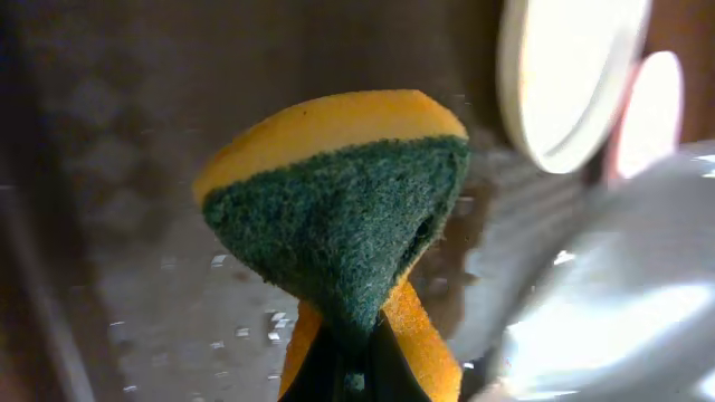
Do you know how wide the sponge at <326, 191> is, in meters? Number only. 0.054
